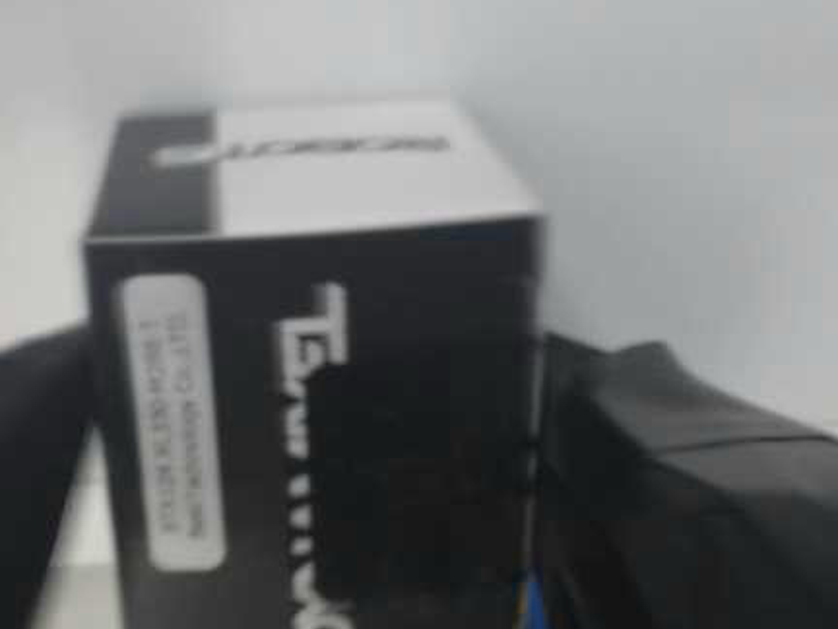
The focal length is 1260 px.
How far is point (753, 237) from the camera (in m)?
0.186
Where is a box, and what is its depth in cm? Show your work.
Position in the image: (313, 274)
Edges: (99, 412), (532, 391)
Span in the image = sqrt((532 - 99)^2 + (412 - 391)^2) = 434 px
Real span: about 4.5 cm
Distance from the camera = focal length * real span / span in the image = 1260 * 4.5 / 434 = 13.1 cm
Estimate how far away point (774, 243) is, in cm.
18.6
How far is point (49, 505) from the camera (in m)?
0.135
